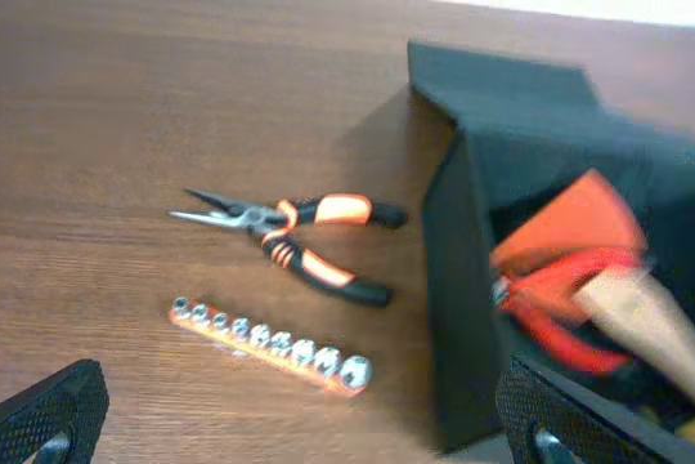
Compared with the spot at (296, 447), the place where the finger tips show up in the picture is higher.
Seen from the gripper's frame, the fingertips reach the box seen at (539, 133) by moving 156 mm right, 10 mm up and 206 mm forward.
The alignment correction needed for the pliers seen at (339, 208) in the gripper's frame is 25 mm right and 45 mm down.
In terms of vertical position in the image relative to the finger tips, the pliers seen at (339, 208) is further up.
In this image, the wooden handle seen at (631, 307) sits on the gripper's right.
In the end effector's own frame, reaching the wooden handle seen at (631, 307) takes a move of 202 mm right, 81 mm down and 139 mm forward.
